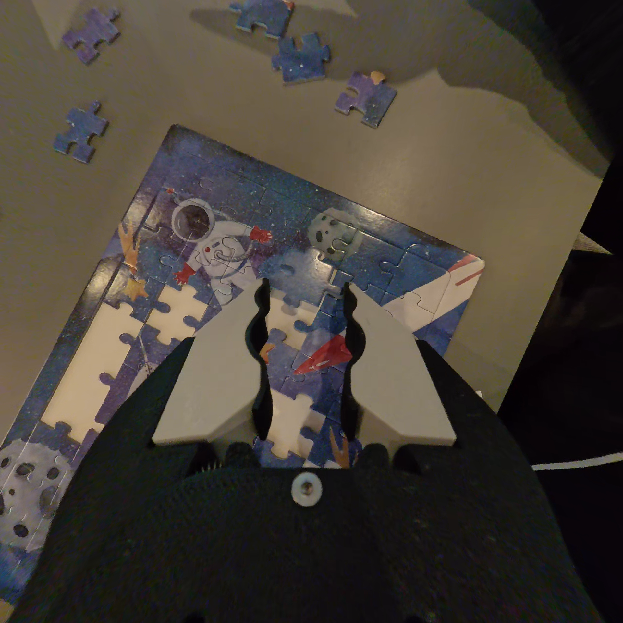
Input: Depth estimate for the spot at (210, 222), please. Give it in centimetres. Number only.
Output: 16.5
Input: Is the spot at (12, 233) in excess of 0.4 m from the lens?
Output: Nope
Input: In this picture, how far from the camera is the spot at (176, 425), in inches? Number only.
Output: 2.6
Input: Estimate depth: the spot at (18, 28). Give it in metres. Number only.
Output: 0.182
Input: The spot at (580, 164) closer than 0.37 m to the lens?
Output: Yep
